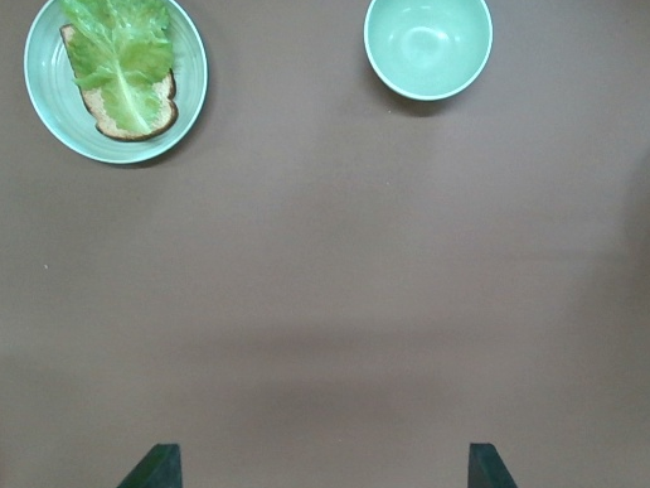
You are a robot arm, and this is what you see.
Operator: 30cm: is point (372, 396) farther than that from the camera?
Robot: Yes.
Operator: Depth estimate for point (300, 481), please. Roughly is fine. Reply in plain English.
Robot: Along the camera's viewing axis, point (300, 481) is 60cm out.
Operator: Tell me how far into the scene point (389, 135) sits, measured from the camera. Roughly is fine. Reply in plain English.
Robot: Point (389, 135) is at a depth of 57cm.
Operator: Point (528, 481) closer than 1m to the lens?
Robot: Yes.
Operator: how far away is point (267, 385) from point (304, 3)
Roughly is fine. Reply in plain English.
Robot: The Euclidean distance from point (304, 3) to point (267, 385) measures 45cm.
